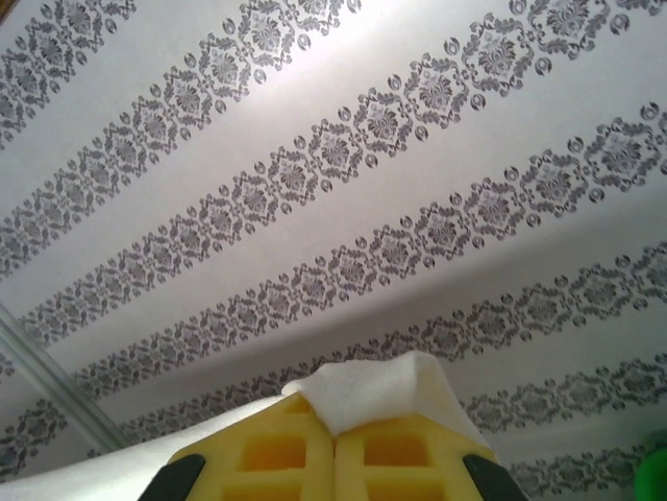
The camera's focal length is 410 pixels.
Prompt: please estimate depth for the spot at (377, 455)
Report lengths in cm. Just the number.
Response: 7.1

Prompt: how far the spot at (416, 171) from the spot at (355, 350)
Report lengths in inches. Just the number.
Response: 10.2

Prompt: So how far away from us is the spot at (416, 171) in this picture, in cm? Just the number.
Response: 43.2

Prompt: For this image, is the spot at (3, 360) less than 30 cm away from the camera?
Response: No.

